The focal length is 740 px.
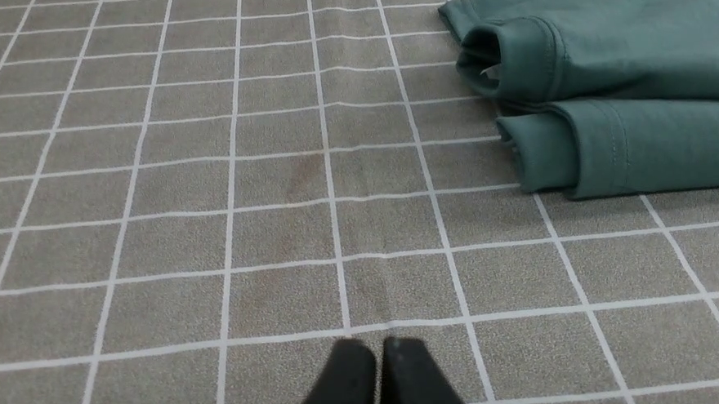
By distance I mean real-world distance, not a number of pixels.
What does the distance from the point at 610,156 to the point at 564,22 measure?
7.9 centimetres

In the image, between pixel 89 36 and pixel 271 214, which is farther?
pixel 89 36

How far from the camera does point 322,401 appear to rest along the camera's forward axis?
9.2 centimetres

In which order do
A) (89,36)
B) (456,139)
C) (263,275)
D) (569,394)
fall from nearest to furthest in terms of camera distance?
(569,394)
(263,275)
(456,139)
(89,36)

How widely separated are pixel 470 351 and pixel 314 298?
66mm

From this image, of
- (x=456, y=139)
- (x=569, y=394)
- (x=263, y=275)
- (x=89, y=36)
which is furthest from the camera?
(x=89, y=36)

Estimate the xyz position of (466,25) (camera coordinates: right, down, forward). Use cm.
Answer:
(6.6, -10.9, 45.5)

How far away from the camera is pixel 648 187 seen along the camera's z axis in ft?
1.089

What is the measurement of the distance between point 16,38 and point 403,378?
453mm

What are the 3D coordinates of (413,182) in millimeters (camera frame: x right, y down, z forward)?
(26, -9, 353)

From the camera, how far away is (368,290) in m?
0.301

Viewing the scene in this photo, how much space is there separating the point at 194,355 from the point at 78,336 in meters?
0.048

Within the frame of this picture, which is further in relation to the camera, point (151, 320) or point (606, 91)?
point (606, 91)

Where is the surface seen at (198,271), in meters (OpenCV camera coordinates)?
(-0.068, 0.029, 0.311)

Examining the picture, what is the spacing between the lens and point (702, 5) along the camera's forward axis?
400 millimetres

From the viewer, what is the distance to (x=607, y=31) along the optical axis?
1.191 ft

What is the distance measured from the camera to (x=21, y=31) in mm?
480

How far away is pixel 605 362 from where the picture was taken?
0.270 meters

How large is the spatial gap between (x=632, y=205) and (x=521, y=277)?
0.072 m

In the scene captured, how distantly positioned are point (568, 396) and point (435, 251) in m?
0.084

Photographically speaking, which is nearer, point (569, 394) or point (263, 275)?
point (569, 394)

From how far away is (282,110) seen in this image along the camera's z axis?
40.1 cm

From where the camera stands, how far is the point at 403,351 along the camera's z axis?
110 mm
